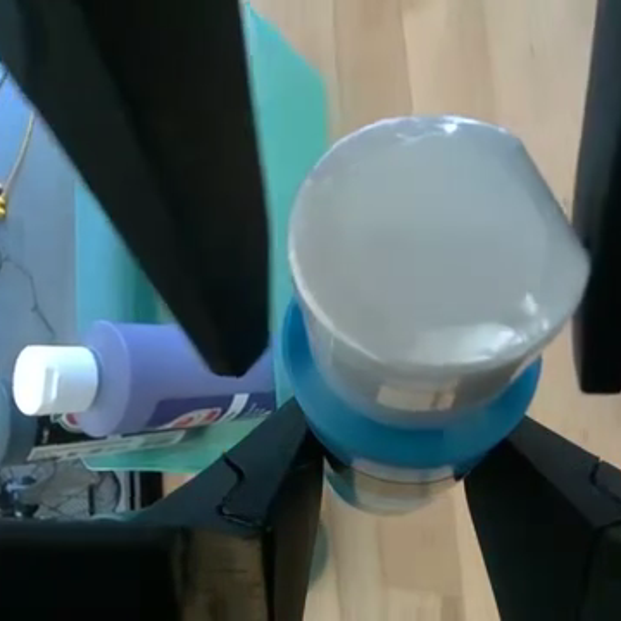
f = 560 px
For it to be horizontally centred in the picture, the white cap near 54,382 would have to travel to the right.
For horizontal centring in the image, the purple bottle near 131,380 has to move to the right.
